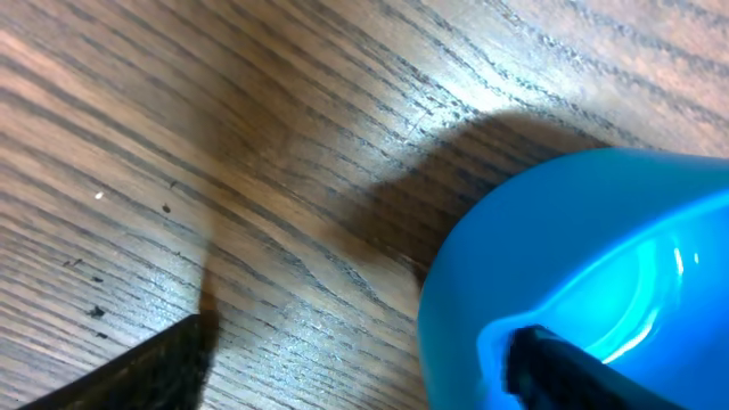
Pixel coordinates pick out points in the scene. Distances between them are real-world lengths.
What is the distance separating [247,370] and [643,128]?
12.0 centimetres

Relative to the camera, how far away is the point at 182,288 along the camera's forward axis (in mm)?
93

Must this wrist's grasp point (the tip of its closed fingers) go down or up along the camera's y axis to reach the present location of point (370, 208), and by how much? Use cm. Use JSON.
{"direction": "up", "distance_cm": 3.3}

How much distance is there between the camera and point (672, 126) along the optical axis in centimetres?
8.9

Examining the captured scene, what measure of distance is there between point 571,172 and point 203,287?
8.7 cm

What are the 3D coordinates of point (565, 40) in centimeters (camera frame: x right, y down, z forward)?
(4.4, -3.7, 8.2)

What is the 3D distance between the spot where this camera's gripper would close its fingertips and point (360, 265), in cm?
1.8

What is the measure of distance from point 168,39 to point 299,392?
0.095 metres

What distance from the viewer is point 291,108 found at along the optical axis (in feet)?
0.268

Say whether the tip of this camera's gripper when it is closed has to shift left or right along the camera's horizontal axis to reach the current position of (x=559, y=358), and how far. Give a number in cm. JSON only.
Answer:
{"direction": "right", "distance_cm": 4.0}

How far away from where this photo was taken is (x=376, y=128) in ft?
0.277

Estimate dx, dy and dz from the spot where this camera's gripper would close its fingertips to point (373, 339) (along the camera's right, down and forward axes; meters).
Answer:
(0.003, 0.003, 0.006)

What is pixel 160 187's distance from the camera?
0.278ft

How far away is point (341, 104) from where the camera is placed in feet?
0.270

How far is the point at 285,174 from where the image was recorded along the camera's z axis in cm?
8.6

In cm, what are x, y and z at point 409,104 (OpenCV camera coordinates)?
(1.0, -2.3, 8.3)

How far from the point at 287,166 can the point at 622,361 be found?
10.7 cm

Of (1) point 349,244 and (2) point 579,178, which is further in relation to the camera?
(1) point 349,244

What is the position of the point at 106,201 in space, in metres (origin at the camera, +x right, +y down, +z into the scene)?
(-0.060, -0.001, 0.085)

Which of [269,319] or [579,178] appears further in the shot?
[269,319]

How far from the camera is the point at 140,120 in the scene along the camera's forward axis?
0.080 meters

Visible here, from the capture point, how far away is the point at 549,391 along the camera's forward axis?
0.078m
